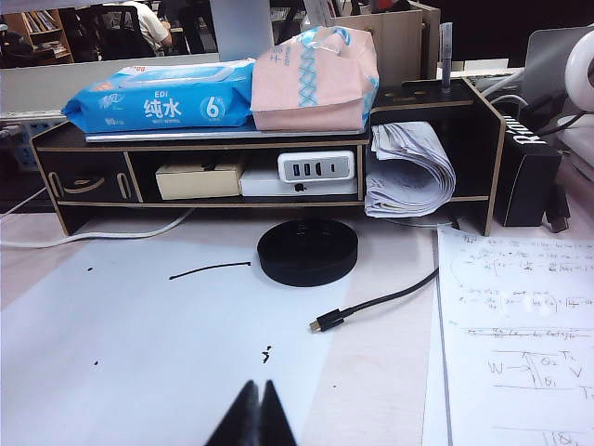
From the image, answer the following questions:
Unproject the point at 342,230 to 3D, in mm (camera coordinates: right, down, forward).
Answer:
(41, 10, 436)

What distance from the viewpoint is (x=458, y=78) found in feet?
1.776

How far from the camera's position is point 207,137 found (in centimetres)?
42.8

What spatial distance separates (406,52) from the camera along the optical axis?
1.854ft

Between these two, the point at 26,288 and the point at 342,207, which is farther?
the point at 342,207

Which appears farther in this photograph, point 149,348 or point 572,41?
point 572,41

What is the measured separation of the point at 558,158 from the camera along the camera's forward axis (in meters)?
0.406

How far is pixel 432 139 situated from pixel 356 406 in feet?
0.872

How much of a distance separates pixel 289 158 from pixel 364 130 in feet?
0.259

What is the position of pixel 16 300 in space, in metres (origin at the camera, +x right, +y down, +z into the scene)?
(-0.271, 0.075, 0.401)

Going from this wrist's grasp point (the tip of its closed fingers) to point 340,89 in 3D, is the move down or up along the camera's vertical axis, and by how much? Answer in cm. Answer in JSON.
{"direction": "up", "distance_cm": 15.7}

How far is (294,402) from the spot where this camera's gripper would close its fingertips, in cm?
19.9

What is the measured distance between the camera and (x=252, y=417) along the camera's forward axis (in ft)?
0.283

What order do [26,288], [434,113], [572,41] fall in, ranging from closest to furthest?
[26,288] → [434,113] → [572,41]

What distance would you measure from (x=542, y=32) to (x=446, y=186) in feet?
1.129

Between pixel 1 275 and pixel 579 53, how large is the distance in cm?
67.9

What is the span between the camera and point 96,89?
439 millimetres

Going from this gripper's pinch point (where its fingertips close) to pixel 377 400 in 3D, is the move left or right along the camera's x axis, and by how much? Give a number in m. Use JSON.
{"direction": "right", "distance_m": 0.057}

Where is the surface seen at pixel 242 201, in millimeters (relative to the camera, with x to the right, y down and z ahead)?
(-66, -23, 465)

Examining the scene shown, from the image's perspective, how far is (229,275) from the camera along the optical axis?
410mm

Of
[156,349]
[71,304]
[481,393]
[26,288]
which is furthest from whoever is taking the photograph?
[26,288]

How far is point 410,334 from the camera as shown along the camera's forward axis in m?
0.323

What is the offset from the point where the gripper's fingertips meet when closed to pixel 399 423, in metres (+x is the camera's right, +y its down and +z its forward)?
(0.068, 0.086, 0.163)

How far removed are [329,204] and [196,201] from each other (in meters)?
0.148

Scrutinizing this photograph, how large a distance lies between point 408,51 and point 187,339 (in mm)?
456

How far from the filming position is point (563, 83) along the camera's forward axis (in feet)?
1.795

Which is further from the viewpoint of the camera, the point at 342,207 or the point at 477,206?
the point at 342,207
